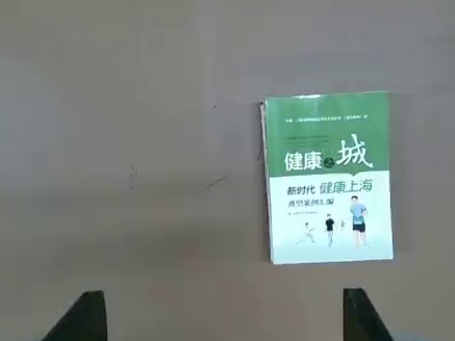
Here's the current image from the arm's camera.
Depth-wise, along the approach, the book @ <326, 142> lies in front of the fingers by 0.417 meters.
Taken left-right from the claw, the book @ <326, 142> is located 0.114 meters to the right.
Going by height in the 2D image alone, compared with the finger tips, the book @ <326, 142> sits higher.
